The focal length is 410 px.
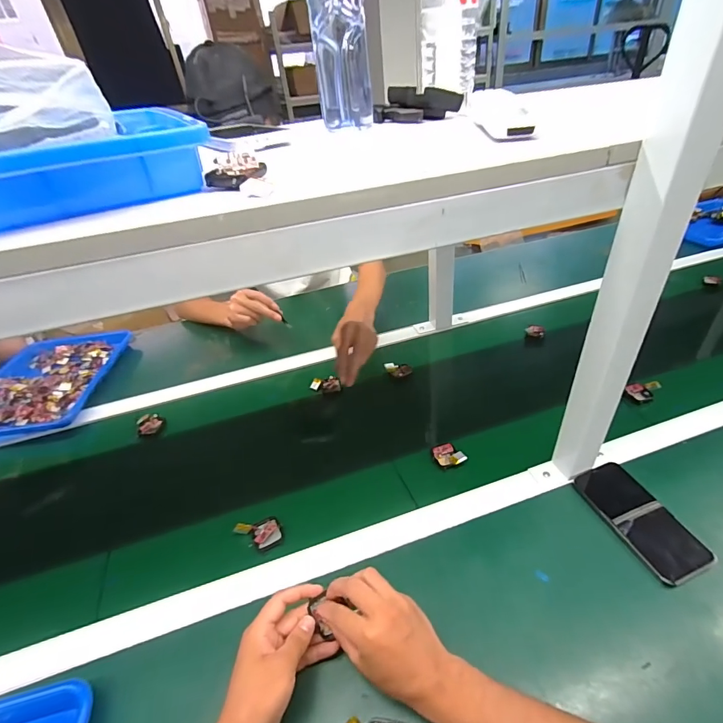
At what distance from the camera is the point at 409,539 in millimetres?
508

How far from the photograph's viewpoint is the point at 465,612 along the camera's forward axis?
1.416ft

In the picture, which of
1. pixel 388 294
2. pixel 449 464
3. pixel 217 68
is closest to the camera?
pixel 449 464

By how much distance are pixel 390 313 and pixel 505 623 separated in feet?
2.57

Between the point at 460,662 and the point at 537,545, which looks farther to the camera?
the point at 537,545

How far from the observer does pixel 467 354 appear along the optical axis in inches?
34.99

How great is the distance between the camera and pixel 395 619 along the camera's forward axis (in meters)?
0.35

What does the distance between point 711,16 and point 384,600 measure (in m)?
0.51

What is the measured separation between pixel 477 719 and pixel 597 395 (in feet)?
1.12

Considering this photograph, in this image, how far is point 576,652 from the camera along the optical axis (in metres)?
0.39

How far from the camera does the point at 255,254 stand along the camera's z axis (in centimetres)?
31.0

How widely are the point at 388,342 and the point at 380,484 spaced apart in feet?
1.30

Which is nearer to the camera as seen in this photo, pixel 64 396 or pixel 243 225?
pixel 243 225

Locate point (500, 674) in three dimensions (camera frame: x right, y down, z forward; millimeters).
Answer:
(140, 314, 382)

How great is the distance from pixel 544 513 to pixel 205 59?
0.93m

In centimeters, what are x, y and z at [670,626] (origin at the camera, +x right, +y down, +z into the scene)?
(32.6, 27.9, 39.2)

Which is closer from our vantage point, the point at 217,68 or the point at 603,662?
the point at 603,662

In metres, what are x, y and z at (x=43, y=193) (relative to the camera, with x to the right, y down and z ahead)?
(-0.208, -0.110, 0.288)

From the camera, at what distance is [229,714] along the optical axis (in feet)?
1.11

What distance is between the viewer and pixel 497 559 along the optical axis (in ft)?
1.53

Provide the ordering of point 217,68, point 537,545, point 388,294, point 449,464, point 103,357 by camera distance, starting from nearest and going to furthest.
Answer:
1. point 537,545
2. point 449,464
3. point 217,68
4. point 103,357
5. point 388,294

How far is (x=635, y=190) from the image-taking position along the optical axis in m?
0.35

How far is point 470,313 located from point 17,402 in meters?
0.91
